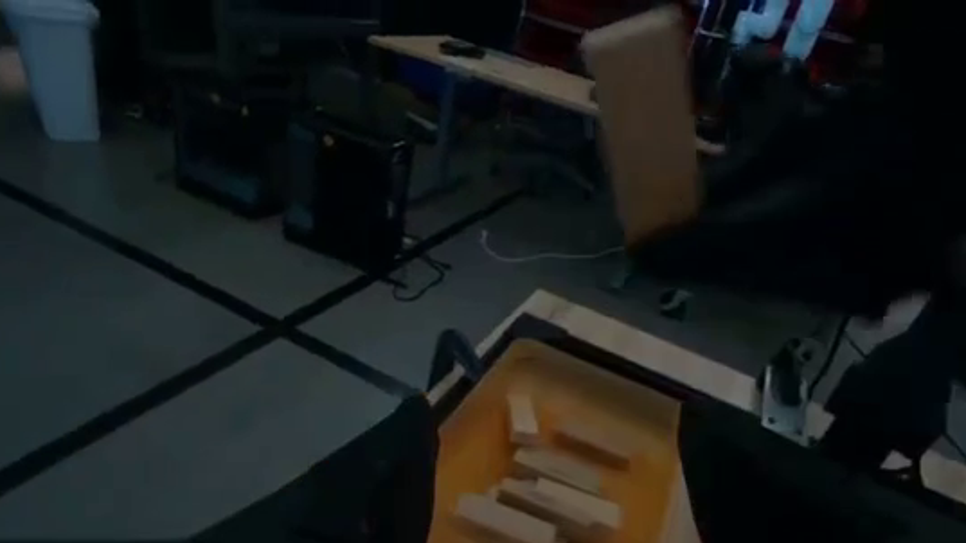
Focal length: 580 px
Input: In 3D, how far are the fingertips from the pale wooden block seen at (538, 464)?
Output: Roughly 40.5 cm.
